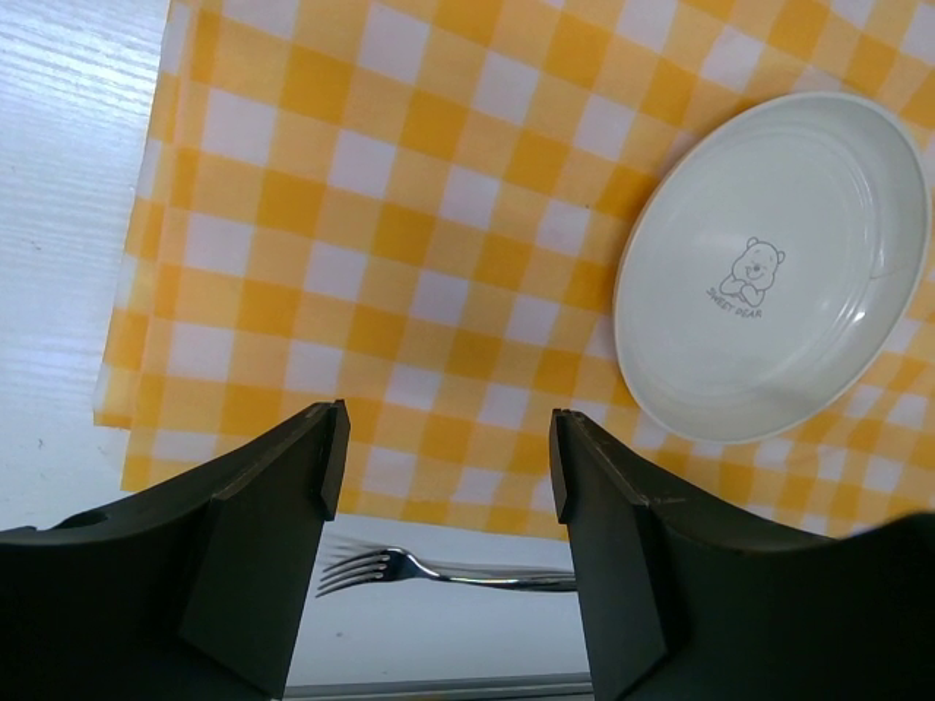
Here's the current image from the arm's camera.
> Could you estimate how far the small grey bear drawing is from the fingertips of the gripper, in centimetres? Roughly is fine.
26 cm
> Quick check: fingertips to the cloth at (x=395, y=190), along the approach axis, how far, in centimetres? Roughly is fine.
14 cm
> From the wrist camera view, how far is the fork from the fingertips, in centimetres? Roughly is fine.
23 cm
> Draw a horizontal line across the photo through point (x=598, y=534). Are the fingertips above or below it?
above
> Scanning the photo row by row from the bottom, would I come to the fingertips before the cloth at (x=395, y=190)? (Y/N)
Y
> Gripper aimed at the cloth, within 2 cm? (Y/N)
N
